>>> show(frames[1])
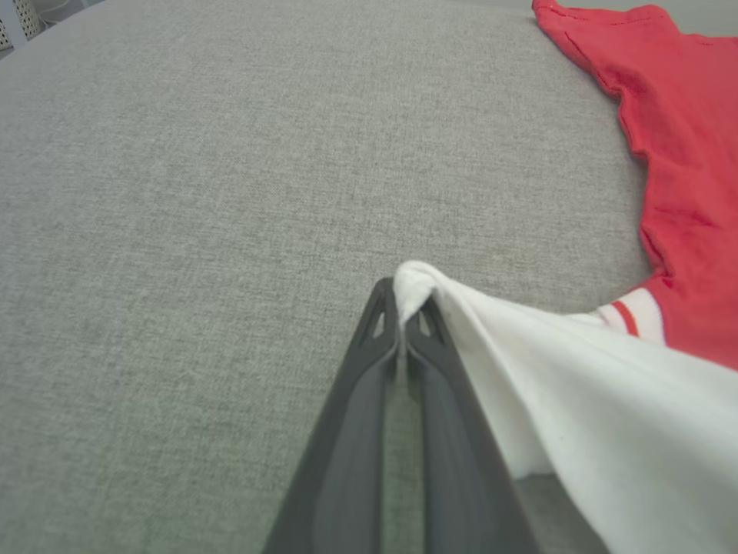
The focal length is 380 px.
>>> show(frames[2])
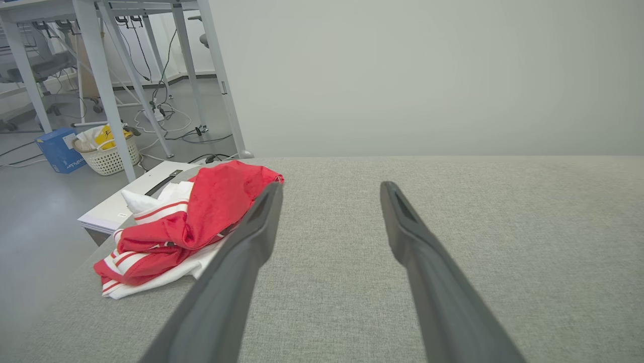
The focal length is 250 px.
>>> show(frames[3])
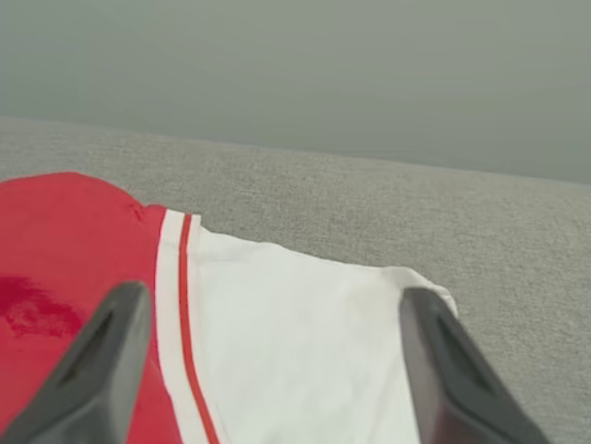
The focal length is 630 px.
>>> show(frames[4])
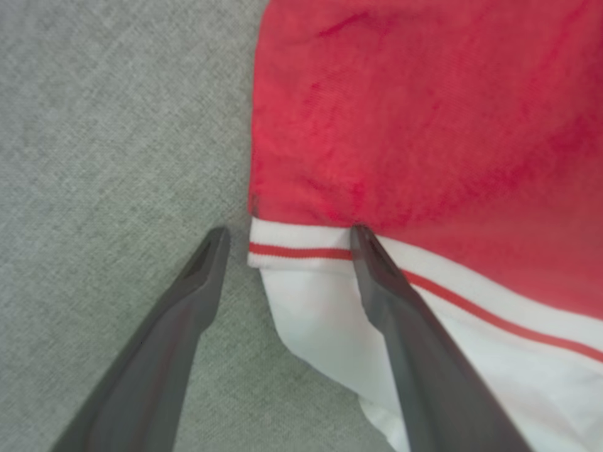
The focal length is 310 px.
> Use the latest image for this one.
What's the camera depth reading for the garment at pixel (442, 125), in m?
0.090 m
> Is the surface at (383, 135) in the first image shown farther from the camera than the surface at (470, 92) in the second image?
no
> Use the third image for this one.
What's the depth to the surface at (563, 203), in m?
0.385 m
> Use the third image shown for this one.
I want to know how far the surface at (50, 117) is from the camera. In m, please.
0.644 m
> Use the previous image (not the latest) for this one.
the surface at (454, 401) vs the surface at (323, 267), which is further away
the surface at (323, 267)
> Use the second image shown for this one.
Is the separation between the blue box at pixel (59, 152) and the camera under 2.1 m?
yes
